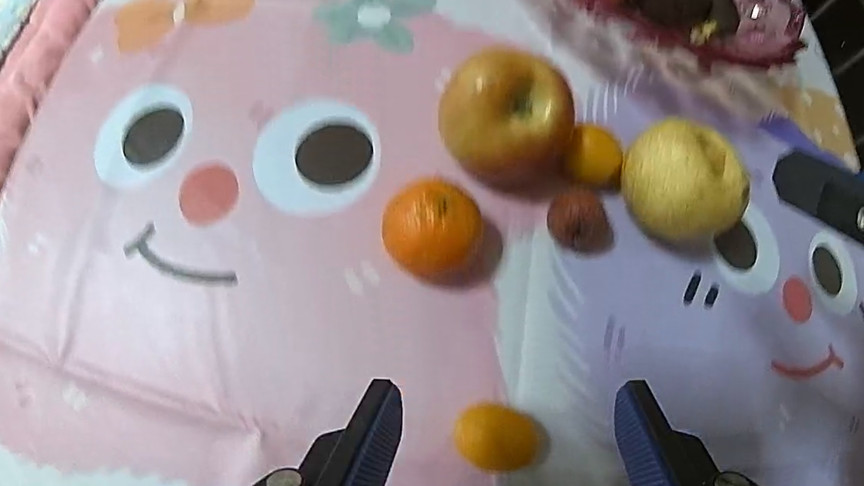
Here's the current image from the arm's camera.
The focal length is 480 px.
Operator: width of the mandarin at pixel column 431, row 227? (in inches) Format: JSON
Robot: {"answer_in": 1.7}
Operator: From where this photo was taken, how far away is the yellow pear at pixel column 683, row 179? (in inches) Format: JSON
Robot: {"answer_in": 8.3}
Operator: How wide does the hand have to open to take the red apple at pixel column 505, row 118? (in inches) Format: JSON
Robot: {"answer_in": 2.6}
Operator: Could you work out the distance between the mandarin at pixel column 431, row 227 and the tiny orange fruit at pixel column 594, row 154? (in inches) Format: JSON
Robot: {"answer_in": 3.8}
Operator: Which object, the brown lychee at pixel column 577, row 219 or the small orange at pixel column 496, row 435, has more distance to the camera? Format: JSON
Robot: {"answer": "brown lychee"}
